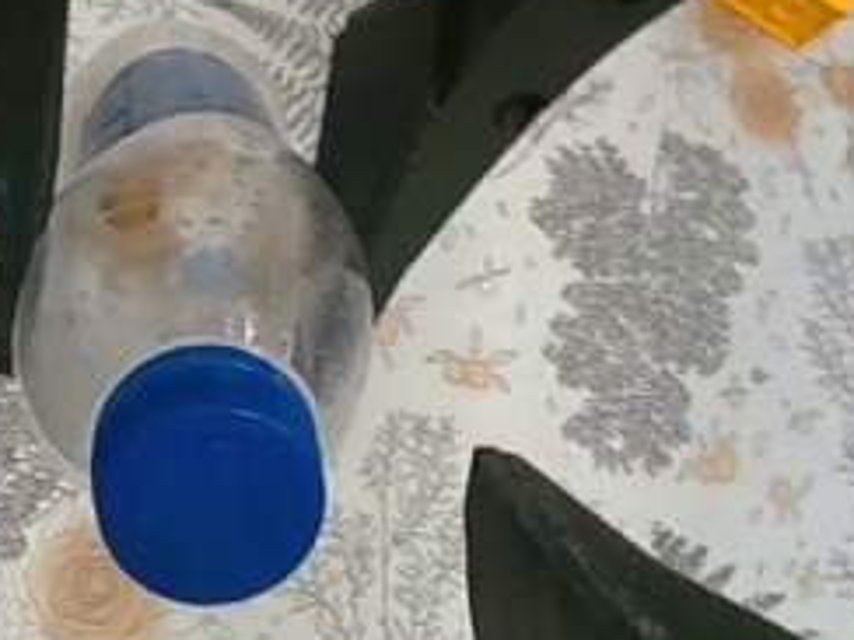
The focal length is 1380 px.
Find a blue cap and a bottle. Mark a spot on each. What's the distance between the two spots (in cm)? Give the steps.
Blue cap: pixel (204, 445), depth ≈ 17.0 cm
Bottle: pixel (197, 292), depth ≈ 20.0 cm
Gap across the image ≈ 1.9 cm
Depth gap = 20.0 − 17.0 = 3.0 cm
Total distance = √(gap across the image² + depth gap²) = √(1.9² + 3.0²) = 3.6 cm
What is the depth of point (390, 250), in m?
0.24
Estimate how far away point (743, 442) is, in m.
0.48
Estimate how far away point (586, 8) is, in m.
0.19
